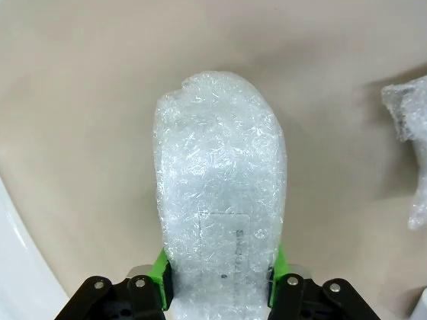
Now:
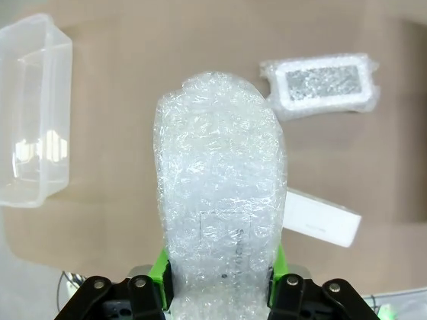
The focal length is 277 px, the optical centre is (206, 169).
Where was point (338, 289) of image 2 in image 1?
on the gripper
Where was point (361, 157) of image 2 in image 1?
out of view
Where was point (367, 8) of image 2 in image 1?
out of view
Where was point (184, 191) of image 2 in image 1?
moved
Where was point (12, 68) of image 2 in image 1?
out of view
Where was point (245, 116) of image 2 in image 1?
moved
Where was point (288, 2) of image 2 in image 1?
out of view
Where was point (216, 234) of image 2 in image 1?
moved
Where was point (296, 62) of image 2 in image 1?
out of view
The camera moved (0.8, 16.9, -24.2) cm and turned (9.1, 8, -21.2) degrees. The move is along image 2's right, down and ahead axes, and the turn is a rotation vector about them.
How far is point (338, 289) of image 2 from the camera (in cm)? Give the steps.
Match in image 1: it moves with the camera, so can't triangulate
Estimated depth ≈ 9.2 cm
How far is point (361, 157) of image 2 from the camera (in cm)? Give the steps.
Match in image 1: out of view, so can't triangulate
Estimated depth ≈ 39.0 cm
